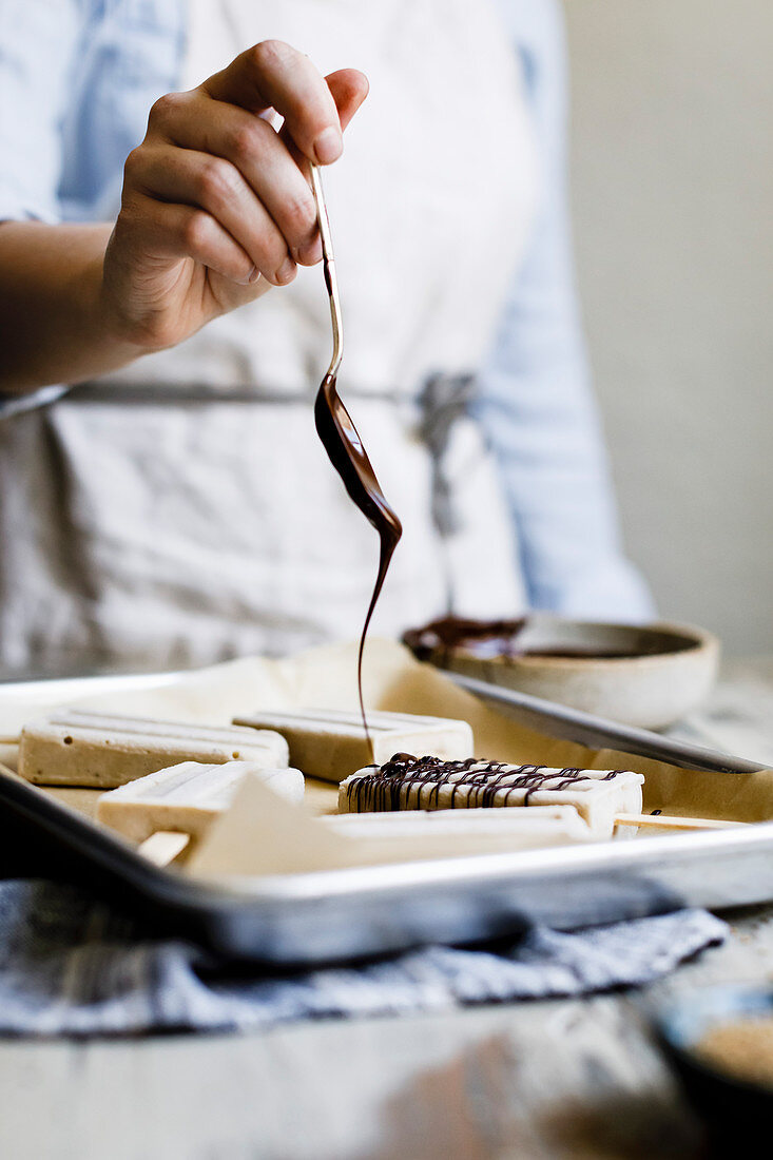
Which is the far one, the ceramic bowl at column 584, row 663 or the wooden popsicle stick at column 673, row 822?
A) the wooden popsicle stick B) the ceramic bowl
B
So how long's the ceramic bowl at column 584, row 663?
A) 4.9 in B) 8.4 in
A
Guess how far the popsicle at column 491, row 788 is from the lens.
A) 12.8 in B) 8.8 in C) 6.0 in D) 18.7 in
D
